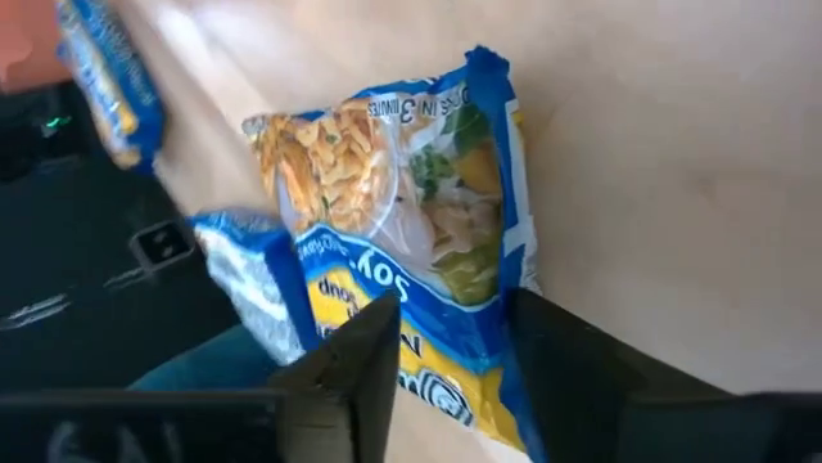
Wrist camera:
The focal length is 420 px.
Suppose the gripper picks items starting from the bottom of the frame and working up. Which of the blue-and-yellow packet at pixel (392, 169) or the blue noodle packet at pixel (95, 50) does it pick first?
the blue-and-yellow packet
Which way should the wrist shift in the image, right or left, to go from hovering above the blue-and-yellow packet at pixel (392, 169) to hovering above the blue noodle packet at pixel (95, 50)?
left
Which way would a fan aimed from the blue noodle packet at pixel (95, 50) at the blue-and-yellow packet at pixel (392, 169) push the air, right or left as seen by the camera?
right
